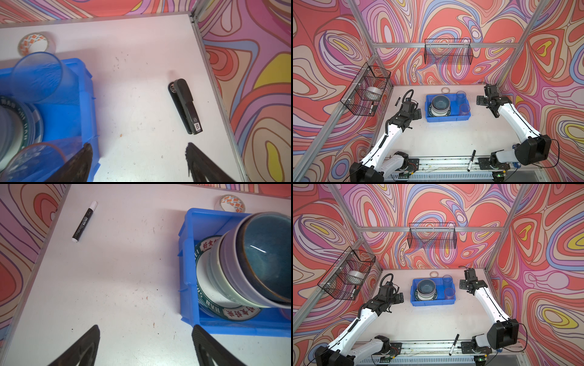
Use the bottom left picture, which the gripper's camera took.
- gripper line to the dark blue bowl at [267, 255], vertical (wrist cam): up by 2.4 cm
- the dark blue bowl at [267, 255] horizontal side vs hand: right
- forward gap from the fingertips along the gripper's pointing direction to the dark blue bowl at [267, 255]: 14.2 cm
